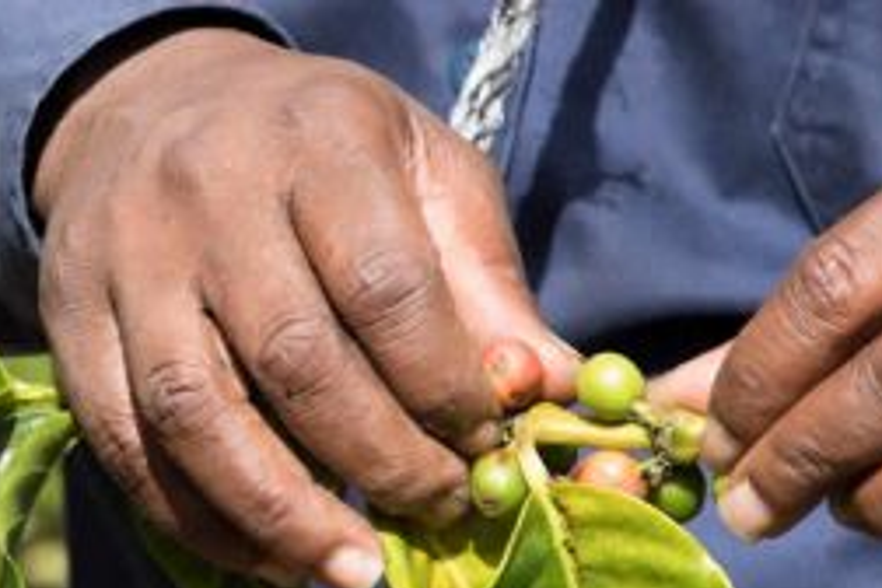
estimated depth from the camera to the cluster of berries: 116.1 cm
